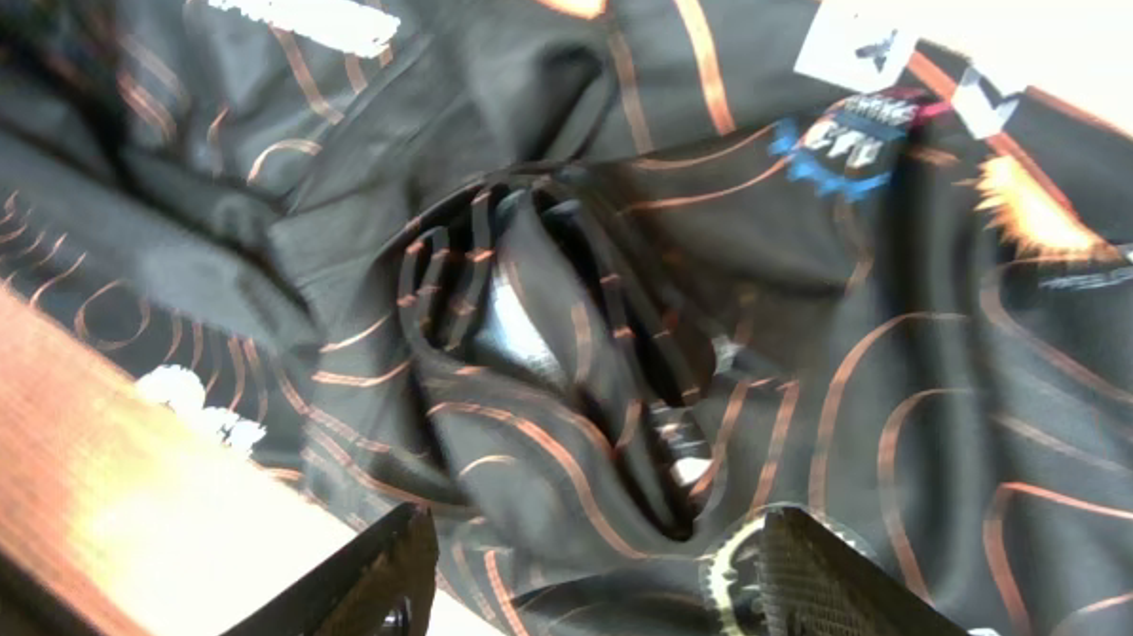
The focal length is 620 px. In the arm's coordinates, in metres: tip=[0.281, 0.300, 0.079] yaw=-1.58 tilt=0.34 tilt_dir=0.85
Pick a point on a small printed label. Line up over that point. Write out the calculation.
Small printed label: pixel (856, 50)
Going straight down, the gripper lands at: (657, 409)
Gap right in the picture ≈ 0.041 m
Gap up in the picture ≈ 0.084 m
Picture right, in the arm's axes = (cos(yaw), sin(yaw)) = (cos(-1.58), sin(-1.58)) = (-0.009, -1.000)
Picture up, in the arm's axes = (-sin(yaw), cos(yaw)) = (1.000, -0.009)
Move = gap right × picture right + gap up × picture up = 0.041 × (-0.009, -1.000) + 0.084 × (1.000, -0.009) = (0.084, -0.042) m
New position = tip + move = (0.281, 0.300) + (0.084, -0.042) = (0.365, 0.258) m
Length of the move = √(0.084² + (-0.042)²) = 0.094 m
Lined up before the move (within 0.02 m)? 0.094 ≥ 0.02, so no
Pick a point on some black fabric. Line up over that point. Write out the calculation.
Black fabric: pixel (864, 336)
Going straight down, the gripper lands at: (657, 409)
Gap right in the picture ≈ 0.048 m
Gap up in the picture ≈ 0.016 m
Picture right, in the arm's axes = (cos(yaw), sin(yaw)) = (cos(-1.58), sin(-1.58)) = (-0.009, -1.000)
Picture up, in the arm's axes = (-sin(yaw), cos(yaw)) = (1.000, -0.009)
Move = gap right × picture right + gap up × picture up = 0.048 × (-0.009, -1.000) + 0.016 × (1.000, -0.009) = (0.016, -0.048) m
New position = tip + move = (0.281, 0.300) + (0.016, -0.048) = (0.297, 0.252) m
Length of the move = √(0.016² + (-0.048)²) = 0.051 m
Lined up before the move (within 0.02 m)? 0.051 ≥ 0.02, so no
